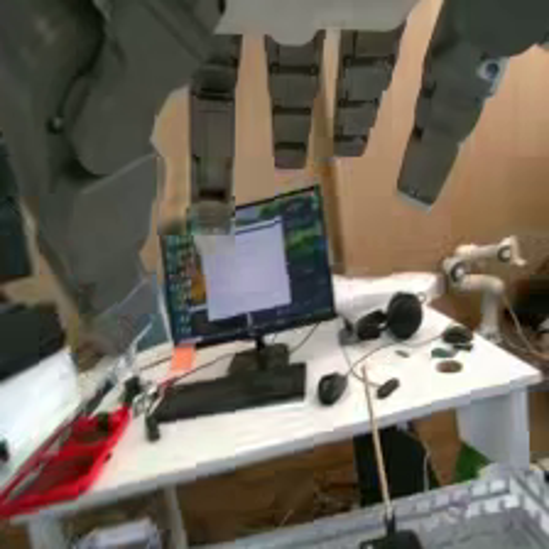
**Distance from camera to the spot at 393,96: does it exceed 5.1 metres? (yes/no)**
no

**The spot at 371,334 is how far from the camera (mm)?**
It's about 1079 millimetres away.

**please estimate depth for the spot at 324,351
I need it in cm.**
The spot at 324,351 sits about 108.2 centimetres away.

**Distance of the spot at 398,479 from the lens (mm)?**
Approximately 1040 millimetres.

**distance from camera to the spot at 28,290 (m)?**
2.430 metres from the camera.

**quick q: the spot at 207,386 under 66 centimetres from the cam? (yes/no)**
no

